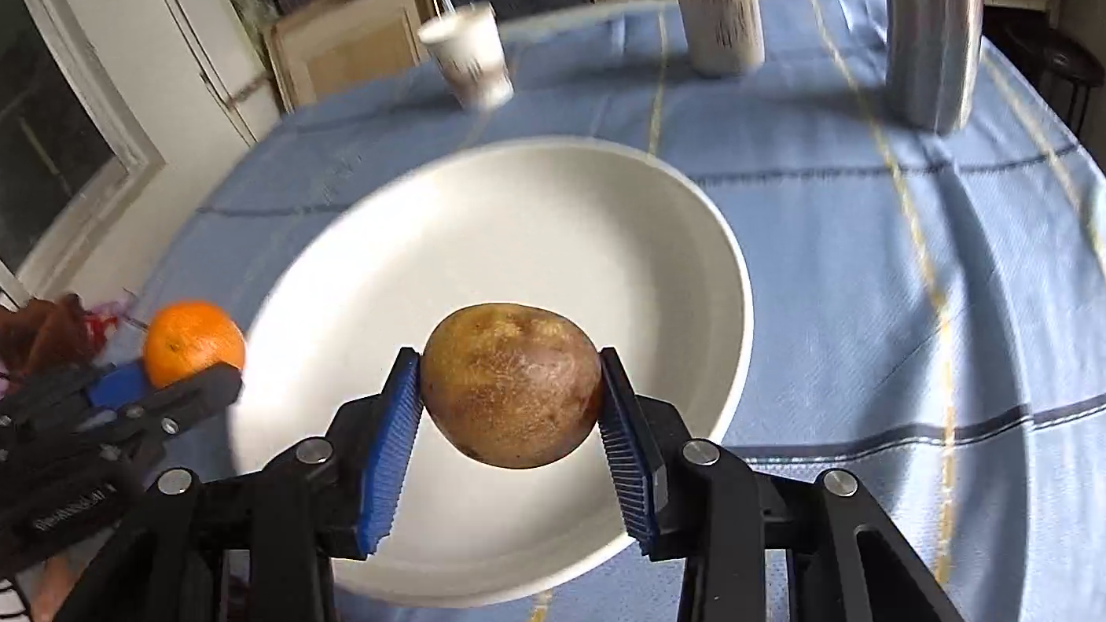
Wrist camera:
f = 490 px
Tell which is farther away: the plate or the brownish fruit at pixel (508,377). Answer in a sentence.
The plate is more distant.
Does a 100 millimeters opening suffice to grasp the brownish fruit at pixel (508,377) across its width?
Yes
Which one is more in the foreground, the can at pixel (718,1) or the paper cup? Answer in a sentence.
I'd say the can.
